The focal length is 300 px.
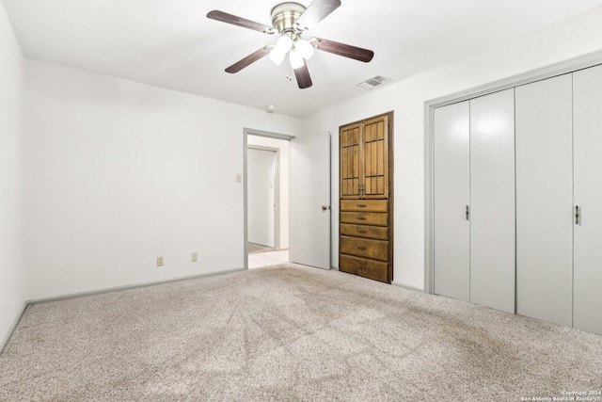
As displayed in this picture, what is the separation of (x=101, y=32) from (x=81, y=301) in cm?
256

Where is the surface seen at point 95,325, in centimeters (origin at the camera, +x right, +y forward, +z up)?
(-169, 244, -102)

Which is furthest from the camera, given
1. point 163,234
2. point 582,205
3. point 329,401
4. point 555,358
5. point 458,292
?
point 163,234

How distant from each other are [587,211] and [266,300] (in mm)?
2829

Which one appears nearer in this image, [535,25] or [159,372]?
[159,372]

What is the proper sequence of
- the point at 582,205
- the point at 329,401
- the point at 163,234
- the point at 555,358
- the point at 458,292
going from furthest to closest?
the point at 163,234 > the point at 458,292 > the point at 582,205 > the point at 555,358 > the point at 329,401

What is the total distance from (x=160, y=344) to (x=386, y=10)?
2959 millimetres

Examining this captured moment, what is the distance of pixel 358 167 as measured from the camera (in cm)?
407

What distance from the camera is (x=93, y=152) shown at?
326cm

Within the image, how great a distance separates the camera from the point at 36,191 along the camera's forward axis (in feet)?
9.77

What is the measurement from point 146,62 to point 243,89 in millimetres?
1139

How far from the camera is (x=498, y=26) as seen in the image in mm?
2465

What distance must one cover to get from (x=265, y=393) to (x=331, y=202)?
3182 mm

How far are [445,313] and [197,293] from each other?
2.55m

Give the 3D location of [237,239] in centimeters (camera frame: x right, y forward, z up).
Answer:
(-94, 437, -57)

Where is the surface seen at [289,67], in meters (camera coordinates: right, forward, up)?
(-0.13, 3.21, 1.45)

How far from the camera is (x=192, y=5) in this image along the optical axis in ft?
7.13

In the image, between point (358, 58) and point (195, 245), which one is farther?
point (195, 245)

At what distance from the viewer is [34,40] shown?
8.62 ft

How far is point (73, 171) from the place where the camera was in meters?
3.15

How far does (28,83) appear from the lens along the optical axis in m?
2.97

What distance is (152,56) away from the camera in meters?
2.95

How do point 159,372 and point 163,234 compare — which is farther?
point 163,234
